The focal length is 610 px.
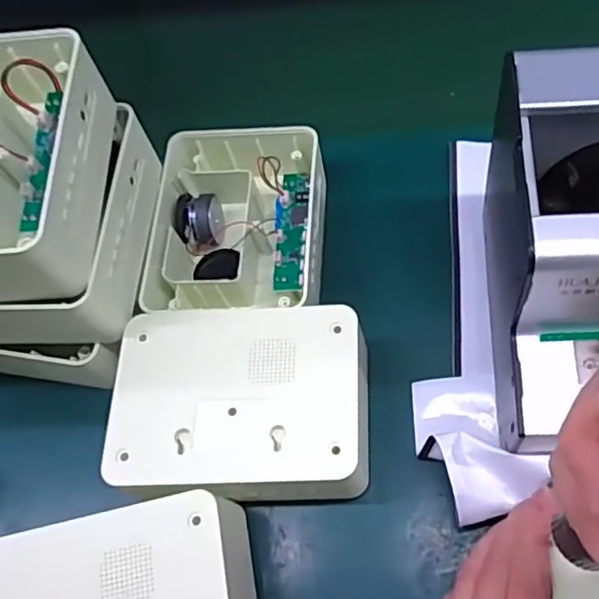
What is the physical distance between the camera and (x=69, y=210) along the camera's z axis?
329 mm

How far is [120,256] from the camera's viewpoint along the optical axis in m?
0.372

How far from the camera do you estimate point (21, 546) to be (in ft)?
1.054

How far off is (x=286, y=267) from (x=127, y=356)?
11.3cm

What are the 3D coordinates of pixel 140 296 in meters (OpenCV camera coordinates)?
(-0.097, -0.001, 0.395)

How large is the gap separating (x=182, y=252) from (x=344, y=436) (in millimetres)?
181

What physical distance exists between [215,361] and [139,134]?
154 millimetres

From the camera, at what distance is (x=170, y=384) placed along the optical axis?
353 millimetres

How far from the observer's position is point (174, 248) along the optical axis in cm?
42.0

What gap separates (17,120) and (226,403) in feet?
0.645

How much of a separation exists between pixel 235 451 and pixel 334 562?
0.092 m

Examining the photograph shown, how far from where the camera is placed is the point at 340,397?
0.329 metres

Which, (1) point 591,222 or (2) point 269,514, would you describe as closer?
(1) point 591,222

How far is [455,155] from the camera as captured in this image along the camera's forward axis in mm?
450

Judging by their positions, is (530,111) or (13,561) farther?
(13,561)

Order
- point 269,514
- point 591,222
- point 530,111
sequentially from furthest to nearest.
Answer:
1. point 269,514
2. point 530,111
3. point 591,222

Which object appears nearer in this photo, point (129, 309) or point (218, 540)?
point (218, 540)

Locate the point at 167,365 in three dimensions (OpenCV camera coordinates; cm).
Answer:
(-7.5, 3.9, 36.0)

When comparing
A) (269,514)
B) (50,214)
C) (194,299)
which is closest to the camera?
(50,214)

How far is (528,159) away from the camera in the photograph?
0.273 m

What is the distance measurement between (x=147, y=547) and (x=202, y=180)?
251mm

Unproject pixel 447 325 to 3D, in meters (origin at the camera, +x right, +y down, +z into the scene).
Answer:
(0.099, 0.018, 0.395)

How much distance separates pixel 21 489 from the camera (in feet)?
1.370
